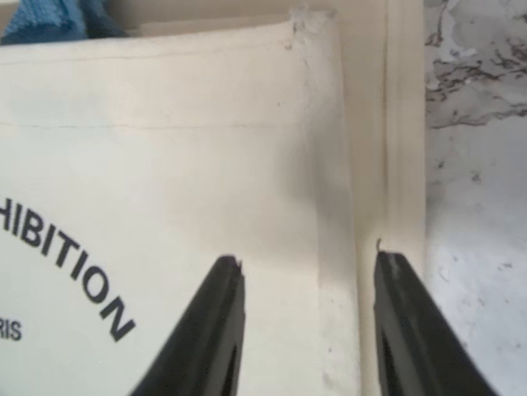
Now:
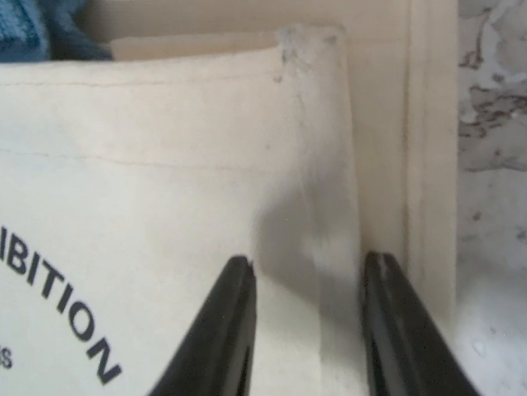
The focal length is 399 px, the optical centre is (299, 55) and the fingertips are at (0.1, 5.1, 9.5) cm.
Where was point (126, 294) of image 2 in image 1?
[142, 252]
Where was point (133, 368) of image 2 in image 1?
[146, 322]
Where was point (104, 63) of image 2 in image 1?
[141, 39]
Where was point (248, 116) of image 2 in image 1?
[263, 78]
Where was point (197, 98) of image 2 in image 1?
[221, 65]
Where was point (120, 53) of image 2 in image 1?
[151, 32]
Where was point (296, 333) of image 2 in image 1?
[298, 264]
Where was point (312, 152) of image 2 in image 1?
[314, 106]
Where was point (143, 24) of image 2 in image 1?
[164, 11]
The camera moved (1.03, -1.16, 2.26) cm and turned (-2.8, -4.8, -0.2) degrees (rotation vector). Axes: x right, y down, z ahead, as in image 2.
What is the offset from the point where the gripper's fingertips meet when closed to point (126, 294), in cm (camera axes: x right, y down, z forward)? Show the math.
Match in image 1: (142, 252)
Lens distortion: small
With the camera's turn undone = (142, 252) rotated by (2.8, 4.8, 0.2) degrees = (182, 223)
Shift in y = 223 − 294 = -71 px
Pixels from centre = 223 − 55 = 168 px
Depth = (focal length × move down − pixels from centre × move ahead) ÷ shift = (399 × (-1.16) − 168 × 2.26) ÷ (-71) = (-462.84 − 379.68) ÷ (-71) = -842.52 ÷ (-71) = 11.9 cm
Right of the camera ≈ -5.2 cm
Down from the camera ≈ 6.7 cm
From the fingertips = (right, down, depth) − fingertips = (-5.2, 6.7, 11.9) − (0.1, 5.1, 9.5) = (-5.3, 1.6, 2.4) cm
If I closed now, would that point be between the fingertips? no
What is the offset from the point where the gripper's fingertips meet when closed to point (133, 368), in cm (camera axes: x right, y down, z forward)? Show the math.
Match in image 1: (146, 322)
Lens distortion: small
With the camera's turn undone = (146, 322) rotated by (2.8, 4.8, 0.2) degrees = (186, 287)
Shift in y = 287 − 368 = -81 px
Pixels from centre = 287 − 55 = 232 px
Depth = (focal length × move down − pixels from centre × move ahead) ÷ shift = (399 × (-1.16) − 232 × 2.26) ÷ (-81) = (-462.84 − 524.32) ÷ (-81) = -987.16 ÷ (-81) = 12.2 cm
Right of the camera ≈ -5.1 cm
Down from the camera ≈ 8.9 cm
From the fingertips = (right, down, depth) − fingertips = (-5.1, 8.9, 12.2) − (0.1, 5.1, 9.5) = (-5.2, 3.8, 2.7) cm
If I closed now, would that point be between the fingertips? no
